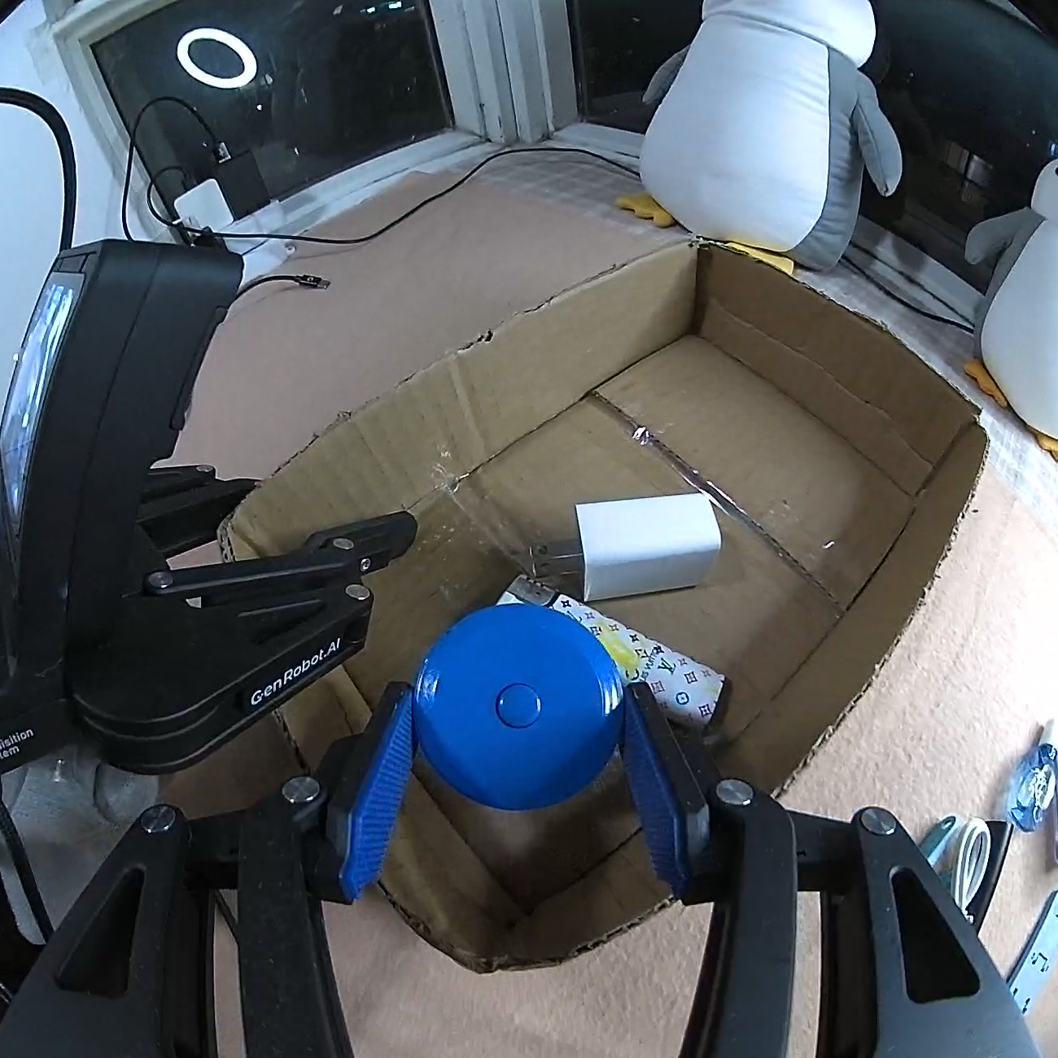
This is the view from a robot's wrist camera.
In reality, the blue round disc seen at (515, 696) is 4.8 cm wide.
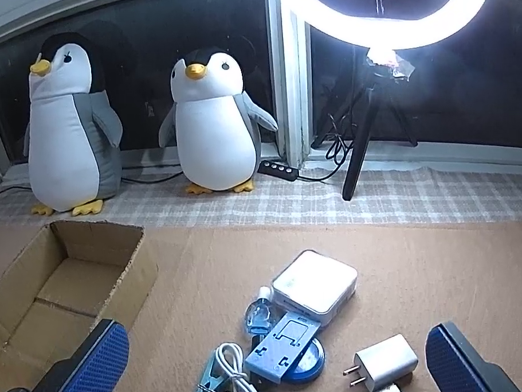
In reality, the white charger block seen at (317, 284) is 7.3 cm wide.
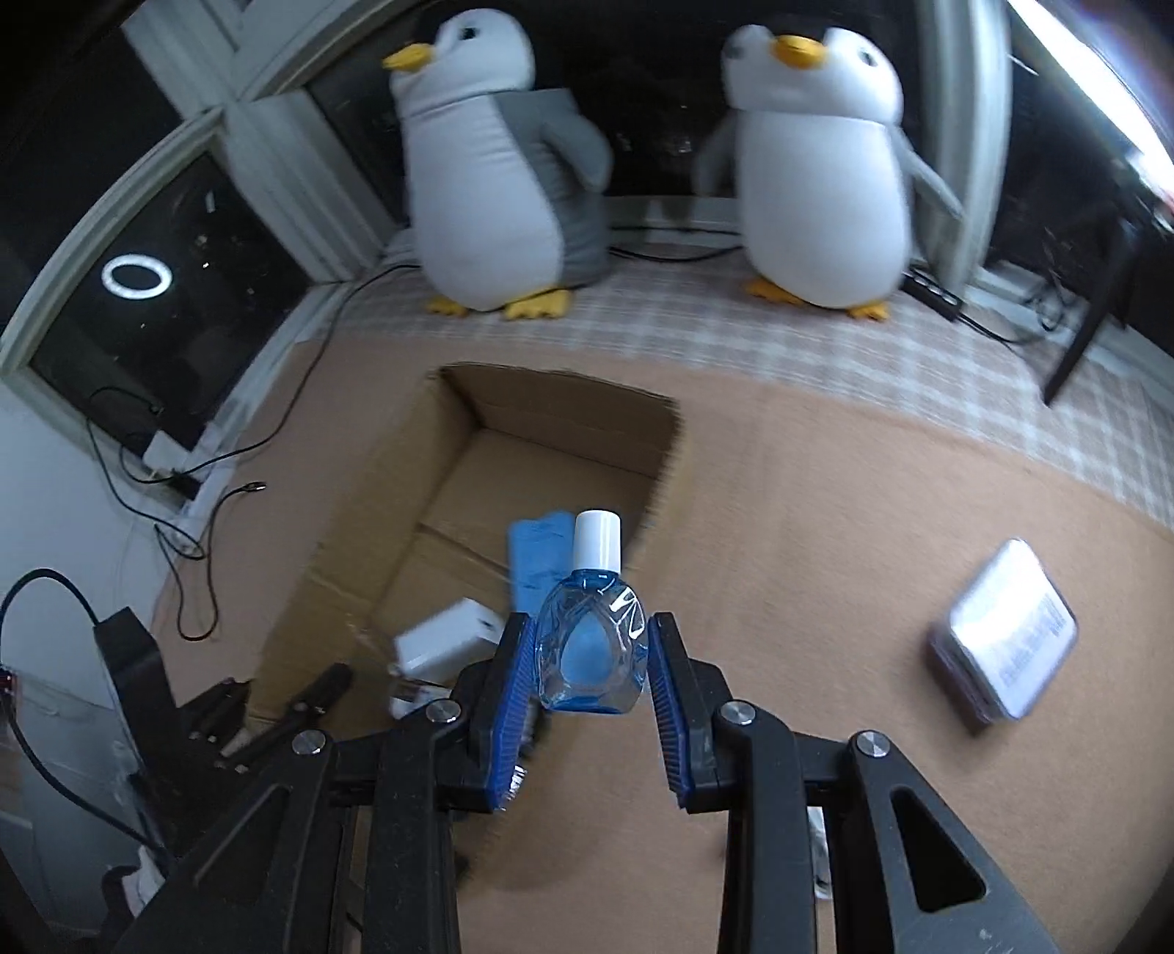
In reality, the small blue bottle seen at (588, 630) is 2.8 cm wide.
